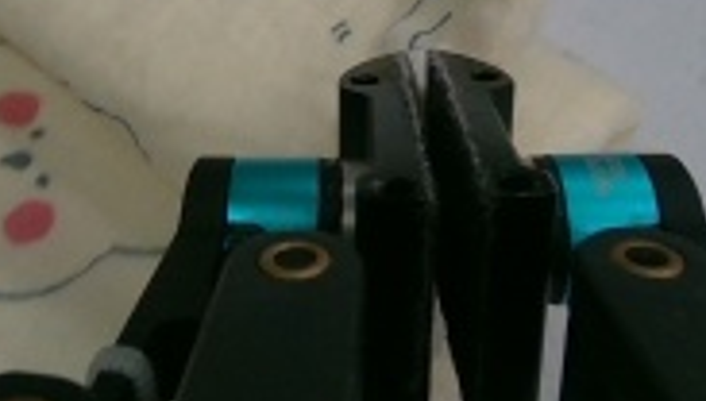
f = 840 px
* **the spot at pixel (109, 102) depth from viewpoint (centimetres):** 13.4
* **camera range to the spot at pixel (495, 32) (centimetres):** 14.1
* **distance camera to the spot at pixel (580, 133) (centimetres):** 14.4
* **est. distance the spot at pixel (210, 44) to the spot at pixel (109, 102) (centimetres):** 2.0
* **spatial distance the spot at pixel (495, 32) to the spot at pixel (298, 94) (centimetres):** 3.7
